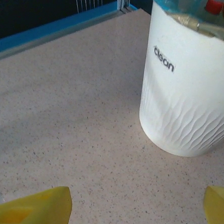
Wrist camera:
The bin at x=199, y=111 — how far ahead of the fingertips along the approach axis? Close to 0.201 m.
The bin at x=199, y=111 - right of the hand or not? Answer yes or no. yes
